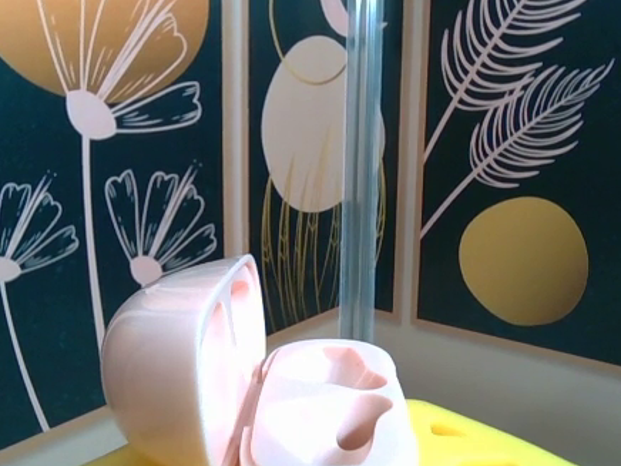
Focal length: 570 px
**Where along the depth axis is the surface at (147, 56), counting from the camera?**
57.4 cm

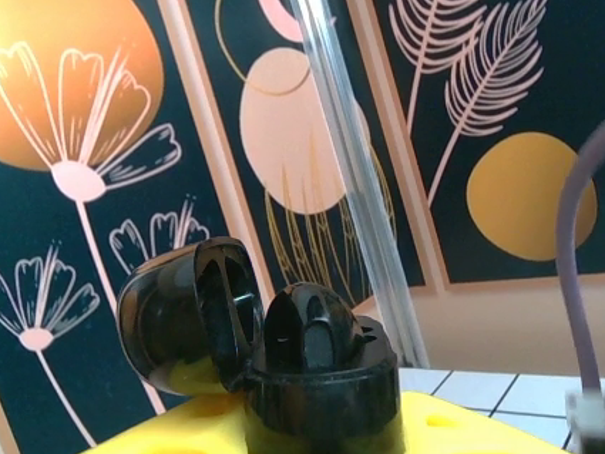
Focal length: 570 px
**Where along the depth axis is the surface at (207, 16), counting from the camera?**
73.7 cm

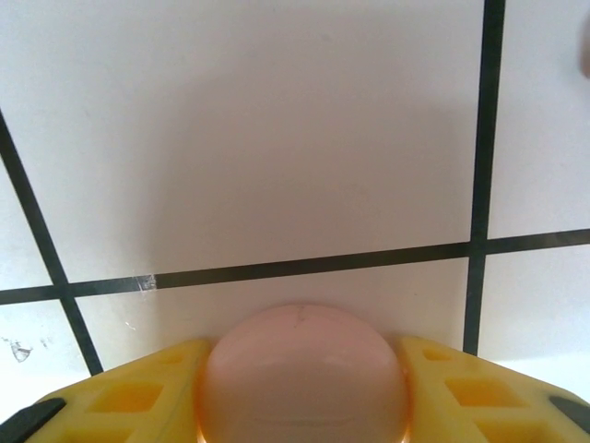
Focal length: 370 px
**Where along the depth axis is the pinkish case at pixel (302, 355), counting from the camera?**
7.7 cm

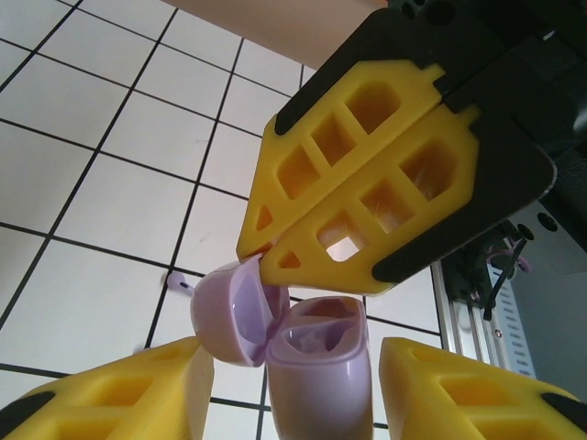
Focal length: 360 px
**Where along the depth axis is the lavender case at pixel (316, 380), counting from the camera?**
6.8 cm

